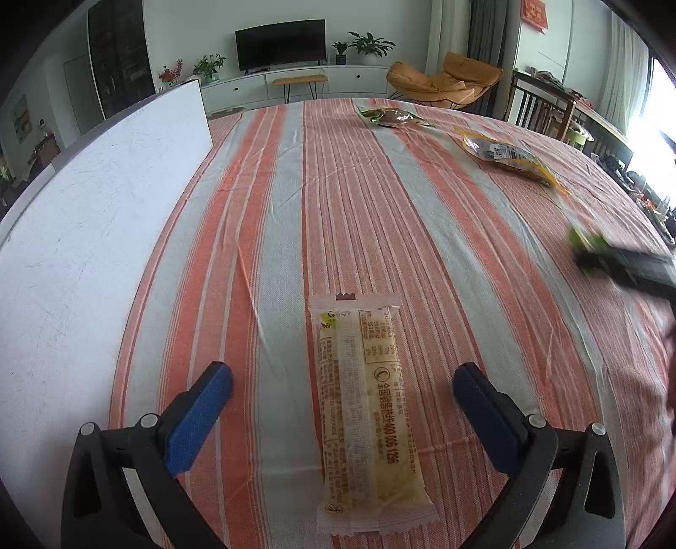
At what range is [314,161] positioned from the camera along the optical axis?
0.741 feet

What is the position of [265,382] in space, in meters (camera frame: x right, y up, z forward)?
(-0.034, -0.041, 0.108)

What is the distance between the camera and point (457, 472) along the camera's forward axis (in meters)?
0.082

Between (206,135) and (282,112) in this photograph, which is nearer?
(206,135)

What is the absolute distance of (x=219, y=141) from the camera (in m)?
0.280

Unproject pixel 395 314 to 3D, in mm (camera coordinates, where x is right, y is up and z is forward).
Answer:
(27, -12, 130)

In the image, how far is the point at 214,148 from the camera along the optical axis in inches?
10.50

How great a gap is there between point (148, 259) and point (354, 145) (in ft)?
0.741

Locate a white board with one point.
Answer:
(84, 232)

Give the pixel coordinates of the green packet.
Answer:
(585, 243)

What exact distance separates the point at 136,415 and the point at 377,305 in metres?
0.141

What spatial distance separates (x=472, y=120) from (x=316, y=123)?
29.6 centimetres

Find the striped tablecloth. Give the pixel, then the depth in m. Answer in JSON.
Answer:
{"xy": [295, 211], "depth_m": 0.179}

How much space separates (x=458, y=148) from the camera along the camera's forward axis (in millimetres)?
262

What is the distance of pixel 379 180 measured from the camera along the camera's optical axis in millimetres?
206

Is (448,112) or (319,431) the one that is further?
(448,112)

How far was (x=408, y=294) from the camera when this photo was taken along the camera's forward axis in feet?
0.449

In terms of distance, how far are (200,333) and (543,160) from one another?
1.632 feet

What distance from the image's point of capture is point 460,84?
44.81 inches

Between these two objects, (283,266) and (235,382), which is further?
(283,266)
